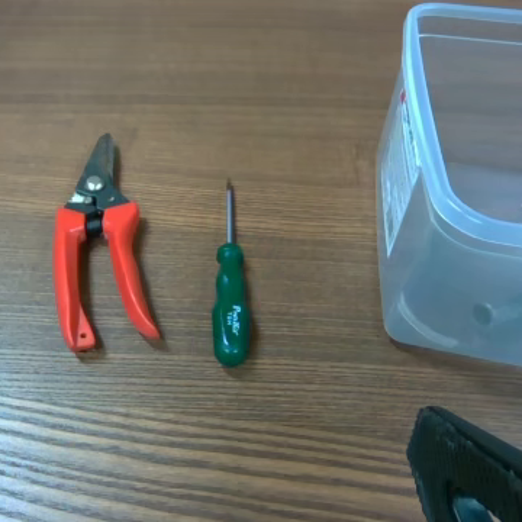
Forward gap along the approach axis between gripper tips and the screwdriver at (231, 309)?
The screwdriver at (231, 309) is 5.1 inches ahead.
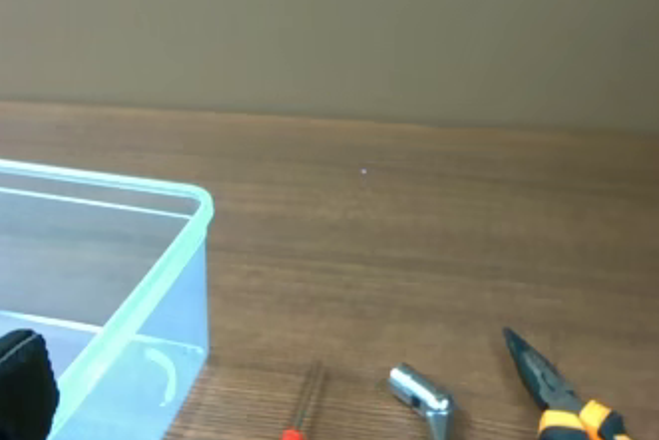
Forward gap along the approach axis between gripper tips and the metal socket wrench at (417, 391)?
The metal socket wrench at (417, 391) is 6.4 inches ahead.
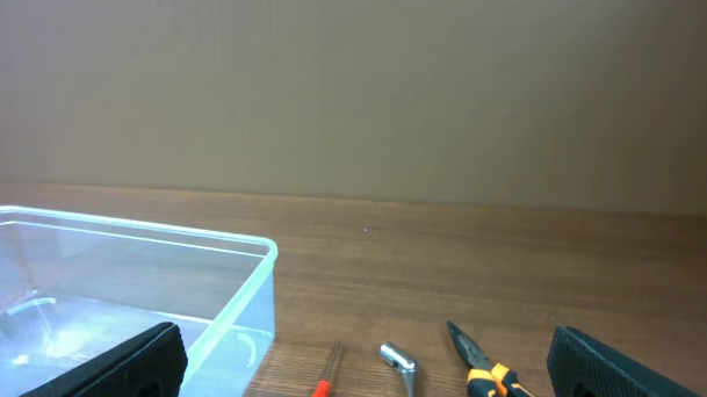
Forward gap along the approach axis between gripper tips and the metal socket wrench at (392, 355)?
The metal socket wrench at (392, 355) is 6.6 inches ahead.
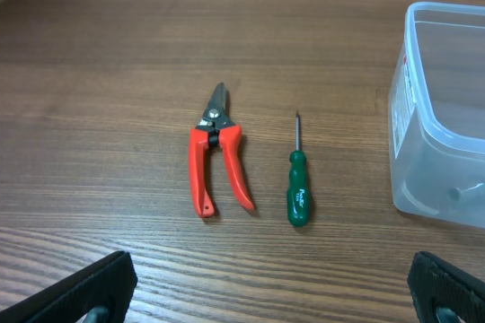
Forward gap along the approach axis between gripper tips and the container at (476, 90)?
The container at (476, 90) is 9.7 inches ahead.
